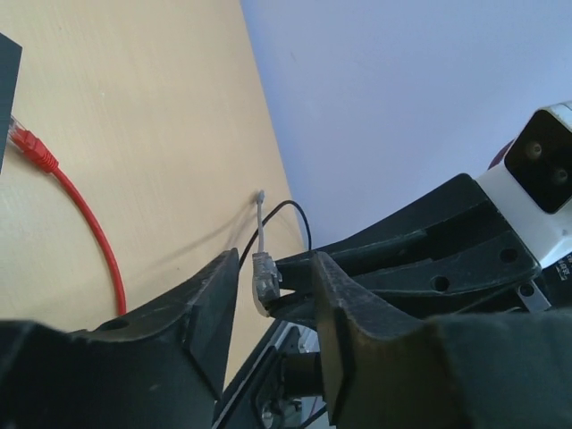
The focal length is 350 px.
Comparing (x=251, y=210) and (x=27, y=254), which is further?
(x=251, y=210)

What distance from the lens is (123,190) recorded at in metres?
0.319

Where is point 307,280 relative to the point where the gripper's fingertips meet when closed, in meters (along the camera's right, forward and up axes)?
(0.015, 0.023, -0.014)

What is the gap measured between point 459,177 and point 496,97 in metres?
0.572

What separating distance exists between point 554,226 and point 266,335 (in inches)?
16.65

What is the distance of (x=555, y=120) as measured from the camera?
0.527 ft

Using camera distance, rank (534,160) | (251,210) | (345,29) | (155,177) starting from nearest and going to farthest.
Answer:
1. (534,160)
2. (155,177)
3. (251,210)
4. (345,29)

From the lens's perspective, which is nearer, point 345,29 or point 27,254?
point 27,254

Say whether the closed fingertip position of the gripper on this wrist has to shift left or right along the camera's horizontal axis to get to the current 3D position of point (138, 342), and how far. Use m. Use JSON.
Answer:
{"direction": "left", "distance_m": 0.017}

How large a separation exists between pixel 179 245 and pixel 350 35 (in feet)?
1.812

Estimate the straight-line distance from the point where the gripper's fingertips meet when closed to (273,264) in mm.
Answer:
3

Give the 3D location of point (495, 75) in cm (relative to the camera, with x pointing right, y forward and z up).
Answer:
(37.6, 62.8, 26.2)

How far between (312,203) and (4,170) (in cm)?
60.1

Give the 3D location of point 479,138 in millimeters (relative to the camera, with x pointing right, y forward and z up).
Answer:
(362, 657, 154)

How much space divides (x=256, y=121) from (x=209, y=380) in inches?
24.28

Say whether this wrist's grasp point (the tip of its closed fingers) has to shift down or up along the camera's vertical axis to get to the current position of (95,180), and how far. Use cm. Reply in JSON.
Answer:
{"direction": "up", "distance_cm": 4.9}

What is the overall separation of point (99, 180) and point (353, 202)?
1.791 feet

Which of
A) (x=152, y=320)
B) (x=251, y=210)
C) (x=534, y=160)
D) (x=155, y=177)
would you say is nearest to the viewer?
(x=152, y=320)

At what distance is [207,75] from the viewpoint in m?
0.523

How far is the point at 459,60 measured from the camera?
0.640m

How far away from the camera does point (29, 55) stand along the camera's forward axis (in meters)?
0.259

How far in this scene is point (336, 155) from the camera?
74.0cm

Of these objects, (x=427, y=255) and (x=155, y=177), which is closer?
(x=427, y=255)

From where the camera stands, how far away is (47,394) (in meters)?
0.038

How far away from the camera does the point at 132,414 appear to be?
57mm

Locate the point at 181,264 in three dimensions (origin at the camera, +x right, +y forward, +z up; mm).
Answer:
(-115, 377, -48)

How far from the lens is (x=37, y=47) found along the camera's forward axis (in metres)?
0.267
